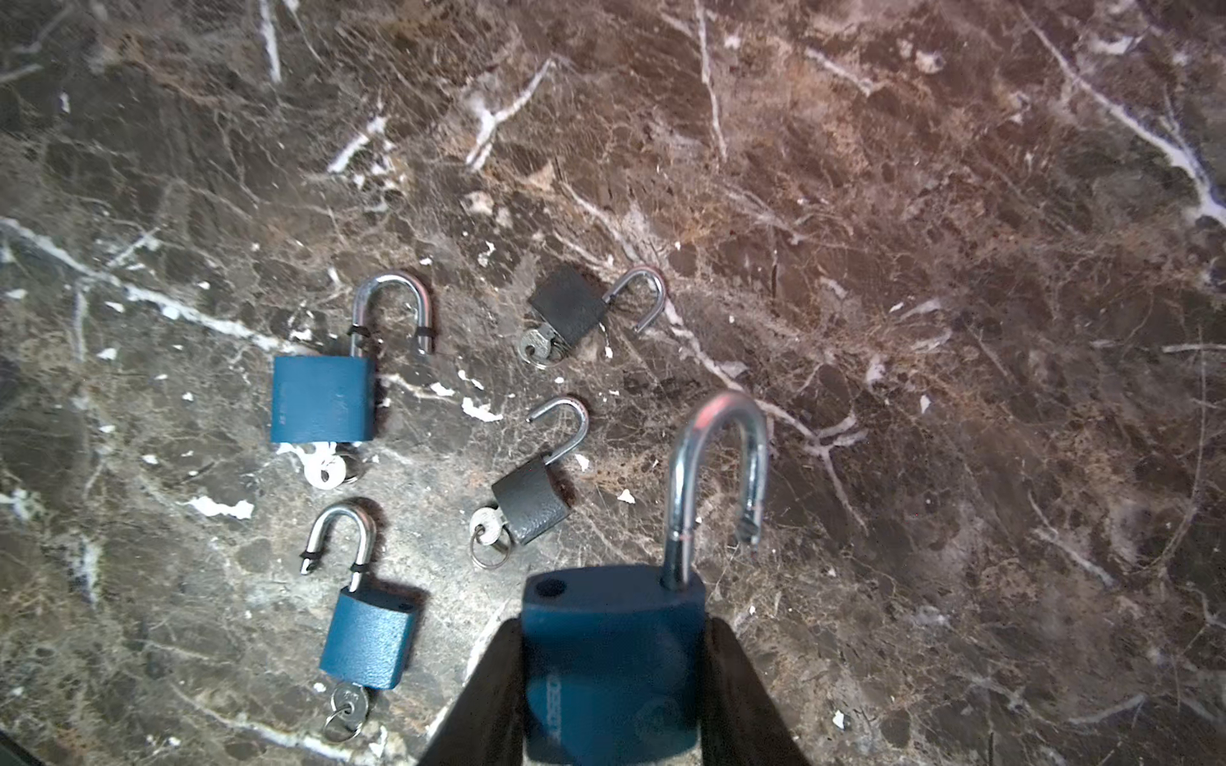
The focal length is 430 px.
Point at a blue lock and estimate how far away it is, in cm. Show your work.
Location: (364, 658)
Edge pixels: (330, 623), (417, 610)
Size in the image = √((417 − 330)² + (623 − 610)²) = 88 px
Real size ≈ 4.0 cm
Distance = focal length × real size ÷ size in the image = 430 × 4.0 ÷ 88 = 19.5 cm
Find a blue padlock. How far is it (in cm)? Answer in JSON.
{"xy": [615, 623], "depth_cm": 8.0}
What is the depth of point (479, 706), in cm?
6.7
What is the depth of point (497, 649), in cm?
7.9
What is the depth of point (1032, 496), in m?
0.225
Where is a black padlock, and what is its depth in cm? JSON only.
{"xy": [568, 301], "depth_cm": 21.3}
